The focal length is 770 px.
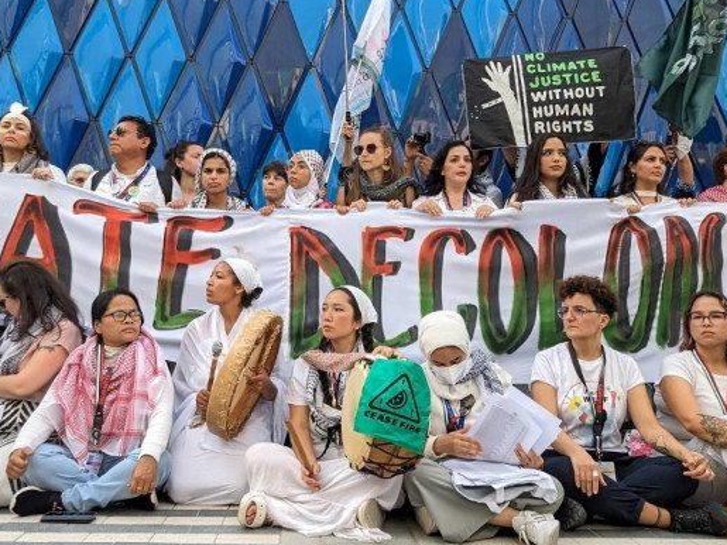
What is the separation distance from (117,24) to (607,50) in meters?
6.47

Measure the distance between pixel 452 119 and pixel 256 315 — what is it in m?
6.76

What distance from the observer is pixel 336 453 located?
3644 millimetres

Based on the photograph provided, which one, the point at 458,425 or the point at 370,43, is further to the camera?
the point at 370,43

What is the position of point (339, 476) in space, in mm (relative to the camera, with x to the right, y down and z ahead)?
(-110, 924, 3526)

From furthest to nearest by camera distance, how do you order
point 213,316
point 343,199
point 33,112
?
point 33,112 > point 343,199 > point 213,316

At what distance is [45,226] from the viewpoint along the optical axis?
476 centimetres

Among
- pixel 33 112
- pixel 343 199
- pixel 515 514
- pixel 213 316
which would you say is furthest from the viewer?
pixel 33 112

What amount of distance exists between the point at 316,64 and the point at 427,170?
2228 millimetres

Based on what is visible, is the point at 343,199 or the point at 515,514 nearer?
the point at 515,514

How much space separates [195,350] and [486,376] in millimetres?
1567

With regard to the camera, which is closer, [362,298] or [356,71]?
[362,298]

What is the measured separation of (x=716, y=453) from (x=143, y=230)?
11.3ft

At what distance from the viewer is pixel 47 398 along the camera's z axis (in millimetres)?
3716

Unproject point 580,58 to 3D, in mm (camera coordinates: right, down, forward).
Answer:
(1703, -1678, 6002)

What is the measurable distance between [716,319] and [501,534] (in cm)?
150

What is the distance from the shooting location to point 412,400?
3.17 metres

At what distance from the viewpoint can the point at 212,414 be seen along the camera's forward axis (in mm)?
3763

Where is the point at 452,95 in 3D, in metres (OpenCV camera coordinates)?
(1.16, -2.31, 9.95)

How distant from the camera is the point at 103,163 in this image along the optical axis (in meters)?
9.65

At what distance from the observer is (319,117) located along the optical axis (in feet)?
32.1

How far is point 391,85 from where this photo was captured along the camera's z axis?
9.86m

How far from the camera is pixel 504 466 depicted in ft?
11.2
